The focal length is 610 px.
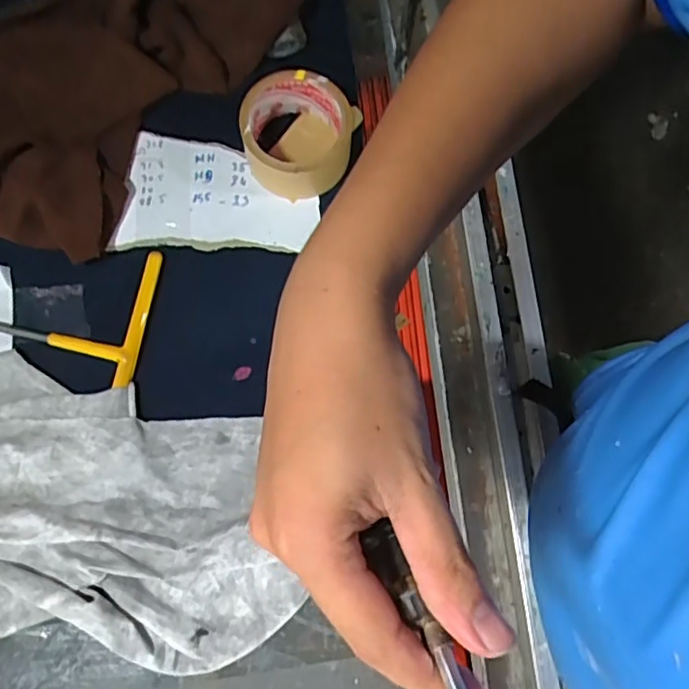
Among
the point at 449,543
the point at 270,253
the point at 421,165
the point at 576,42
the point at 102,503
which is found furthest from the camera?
the point at 270,253

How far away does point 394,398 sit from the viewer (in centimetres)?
21.3

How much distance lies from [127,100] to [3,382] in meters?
0.26

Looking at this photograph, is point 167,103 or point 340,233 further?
point 167,103

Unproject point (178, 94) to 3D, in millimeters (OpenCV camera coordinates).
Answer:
(-146, -220, 540)

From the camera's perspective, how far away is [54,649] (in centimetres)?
46.0

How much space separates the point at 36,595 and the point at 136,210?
1.029ft

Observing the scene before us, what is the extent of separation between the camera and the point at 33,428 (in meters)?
0.48

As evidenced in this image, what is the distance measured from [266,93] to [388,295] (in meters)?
0.35

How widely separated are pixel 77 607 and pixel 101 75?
0.42 m

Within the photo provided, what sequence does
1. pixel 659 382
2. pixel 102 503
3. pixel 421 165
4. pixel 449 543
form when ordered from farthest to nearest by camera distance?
pixel 102 503 → pixel 659 382 → pixel 421 165 → pixel 449 543

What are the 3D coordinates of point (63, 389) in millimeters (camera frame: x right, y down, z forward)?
(-226, 36, 494)

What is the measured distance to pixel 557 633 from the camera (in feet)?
1.18

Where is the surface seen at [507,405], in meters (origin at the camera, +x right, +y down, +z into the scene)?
(0.128, 0.048, 0.482)

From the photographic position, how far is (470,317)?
52.5 centimetres

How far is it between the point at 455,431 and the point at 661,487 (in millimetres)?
229

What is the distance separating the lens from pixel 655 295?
54.80 inches

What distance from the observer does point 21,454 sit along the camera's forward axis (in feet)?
1.55

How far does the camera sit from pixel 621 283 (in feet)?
4.50

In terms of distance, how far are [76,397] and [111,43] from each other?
0.966 feet

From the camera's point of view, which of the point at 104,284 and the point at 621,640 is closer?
the point at 621,640

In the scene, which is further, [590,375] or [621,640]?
[590,375]

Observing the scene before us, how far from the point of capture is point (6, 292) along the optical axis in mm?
512
